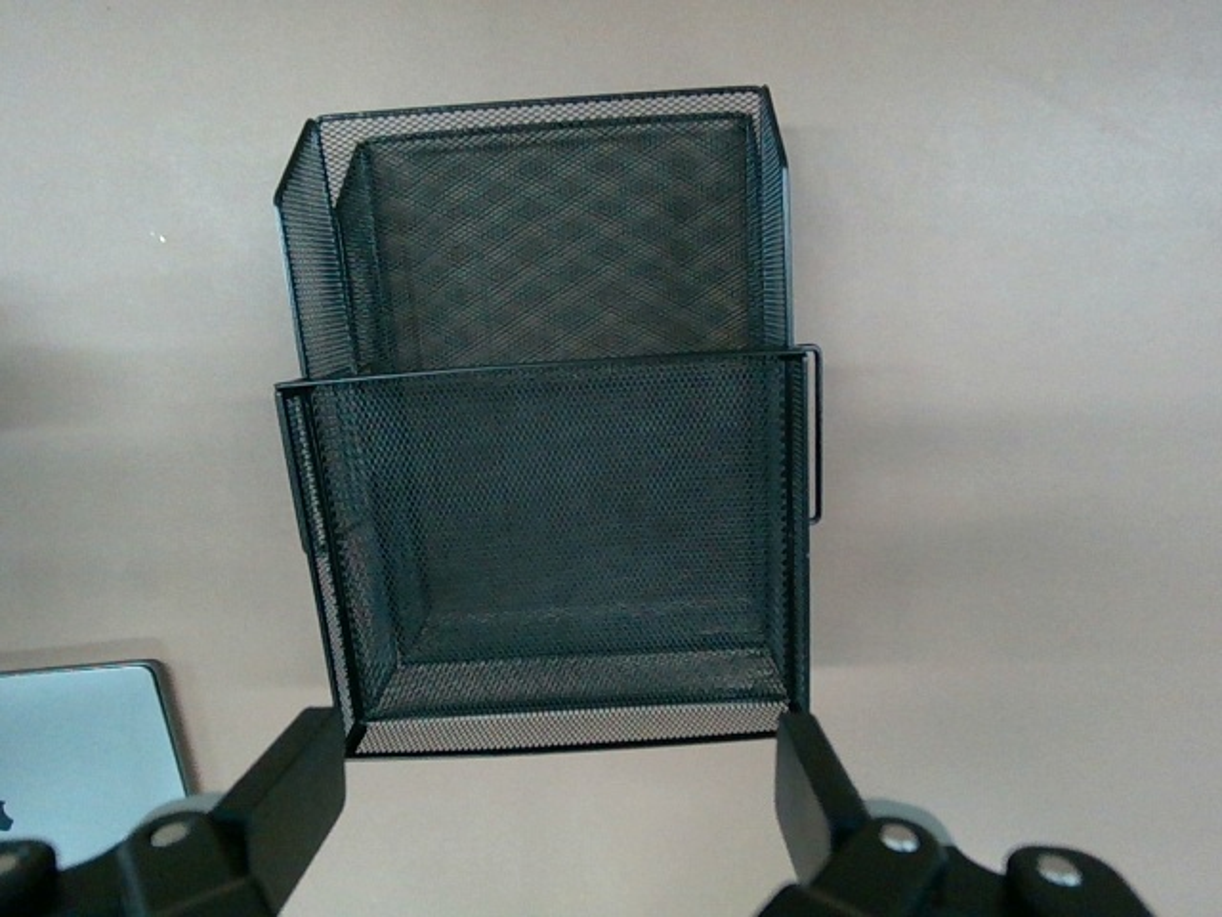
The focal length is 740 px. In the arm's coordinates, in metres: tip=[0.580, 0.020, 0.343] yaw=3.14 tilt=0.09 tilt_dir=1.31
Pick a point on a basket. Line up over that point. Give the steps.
Basket: pixel (558, 549)
Going straight down, the gripper lands at: (605, 450)
Offset right in the image ≈ -0.034 m
Offset up in the image ≈ -0.070 m
Image right, in the arm's axes = (cos(yaw), sin(yaw)) = (cos(3.14), sin(3.14)) = (-1.000, 0.002)
Image up, in the arm's axes = (-sin(yaw), cos(yaw)) = (-0.002, -1.000)
Move = offset right * image right + offset up * image up = -0.034 * (-1.000, 0.002) + (-0.070) * (-0.002, -1.000) = (0.034, 0.070) m
New position = tip + move = (0.580, 0.020) + (0.034, 0.070) = (0.614, 0.090) m
Length of the move = sqrt(0.034^2 + 0.070^2) = 0.078 m
Lined up already (within 0.02 m)? 0.078 >= 0.02, so no
